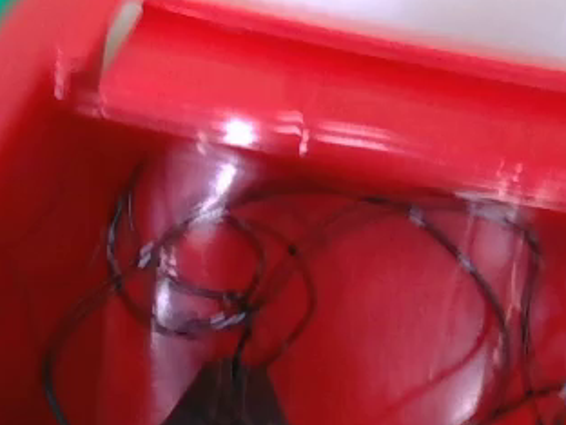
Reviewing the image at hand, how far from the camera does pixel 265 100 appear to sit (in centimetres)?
10.5

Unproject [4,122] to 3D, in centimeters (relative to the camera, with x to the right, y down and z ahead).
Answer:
(-3.5, -1.1, 9.0)

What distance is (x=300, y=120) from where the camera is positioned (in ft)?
0.34

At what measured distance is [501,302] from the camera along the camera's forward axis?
15.0 centimetres

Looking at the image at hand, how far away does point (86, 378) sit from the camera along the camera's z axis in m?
0.15

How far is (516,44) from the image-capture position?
141 mm

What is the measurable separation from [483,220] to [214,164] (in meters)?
0.06

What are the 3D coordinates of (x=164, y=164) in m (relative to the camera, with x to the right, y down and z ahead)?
(-0.025, -0.010, 0.150)

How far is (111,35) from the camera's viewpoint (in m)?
0.11

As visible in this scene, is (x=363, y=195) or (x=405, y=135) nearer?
(x=405, y=135)

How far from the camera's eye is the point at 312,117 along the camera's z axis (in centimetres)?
10.5

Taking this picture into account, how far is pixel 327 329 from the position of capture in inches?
6.03

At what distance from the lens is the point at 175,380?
0.517 ft

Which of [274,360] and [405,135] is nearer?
[405,135]

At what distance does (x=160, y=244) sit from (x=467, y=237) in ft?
0.21

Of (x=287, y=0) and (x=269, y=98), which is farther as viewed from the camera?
(x=287, y=0)

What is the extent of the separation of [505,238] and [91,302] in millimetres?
87

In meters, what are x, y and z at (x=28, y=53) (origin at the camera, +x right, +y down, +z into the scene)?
(-0.035, -0.021, 0.098)

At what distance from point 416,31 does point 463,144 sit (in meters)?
0.04

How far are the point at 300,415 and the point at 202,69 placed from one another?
0.08 m

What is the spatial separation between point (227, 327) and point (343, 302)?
26 mm
